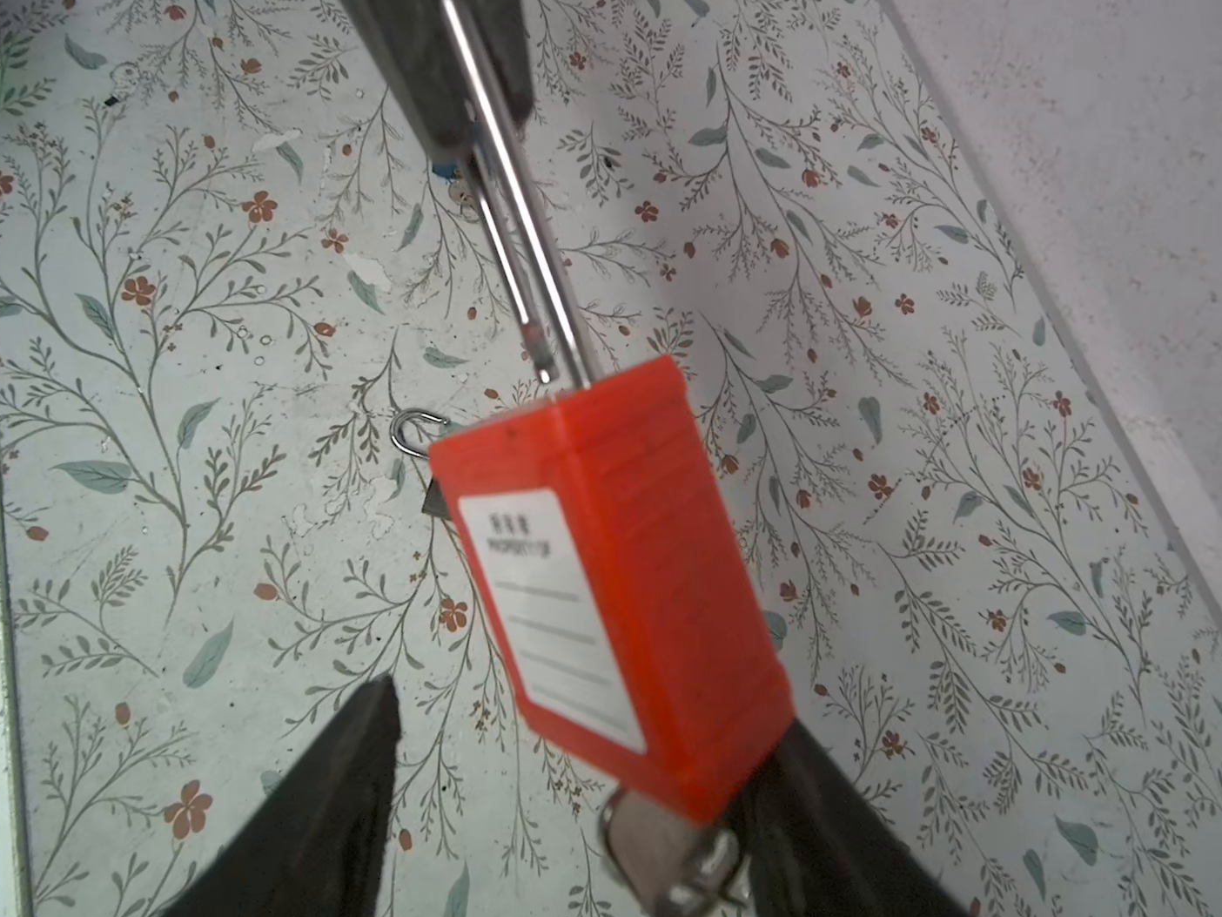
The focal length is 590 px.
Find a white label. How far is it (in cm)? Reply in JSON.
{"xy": [516, 522], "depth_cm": 6.9}
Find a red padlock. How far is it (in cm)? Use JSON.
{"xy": [580, 486], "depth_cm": 6.0}
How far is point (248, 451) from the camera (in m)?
0.305
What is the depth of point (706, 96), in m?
0.466
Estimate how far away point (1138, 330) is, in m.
0.476
